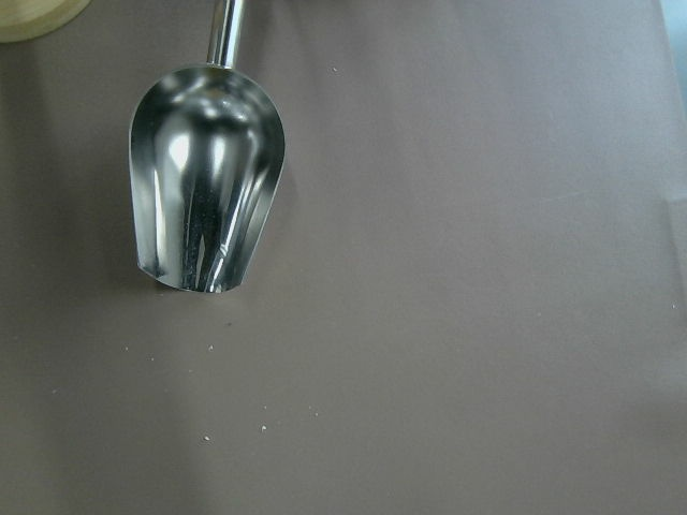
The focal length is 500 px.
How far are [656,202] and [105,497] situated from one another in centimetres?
46.7

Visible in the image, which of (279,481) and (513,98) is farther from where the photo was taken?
(513,98)

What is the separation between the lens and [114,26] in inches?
13.69

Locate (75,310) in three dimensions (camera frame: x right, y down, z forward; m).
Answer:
(-0.184, 0.037, 0.338)

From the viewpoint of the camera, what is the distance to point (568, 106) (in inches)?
15.41

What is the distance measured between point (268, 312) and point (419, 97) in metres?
0.196

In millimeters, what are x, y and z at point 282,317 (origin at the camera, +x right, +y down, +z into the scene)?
(-44, 44, 356)

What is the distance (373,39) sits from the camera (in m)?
0.372

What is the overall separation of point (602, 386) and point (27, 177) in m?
0.448

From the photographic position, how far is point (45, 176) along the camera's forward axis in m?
0.339

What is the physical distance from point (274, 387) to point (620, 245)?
11.45 inches

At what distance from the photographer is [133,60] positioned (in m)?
0.349

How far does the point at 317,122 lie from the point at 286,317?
0.144 metres

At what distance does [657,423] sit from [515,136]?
254 mm

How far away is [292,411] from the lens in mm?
355

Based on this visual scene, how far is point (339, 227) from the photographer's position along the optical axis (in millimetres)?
364

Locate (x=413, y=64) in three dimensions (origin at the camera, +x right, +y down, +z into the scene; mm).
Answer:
(52, -145, 376)

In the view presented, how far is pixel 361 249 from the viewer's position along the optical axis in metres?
0.366

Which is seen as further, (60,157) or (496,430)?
(496,430)

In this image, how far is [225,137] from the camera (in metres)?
0.328

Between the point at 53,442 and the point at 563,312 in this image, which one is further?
the point at 563,312
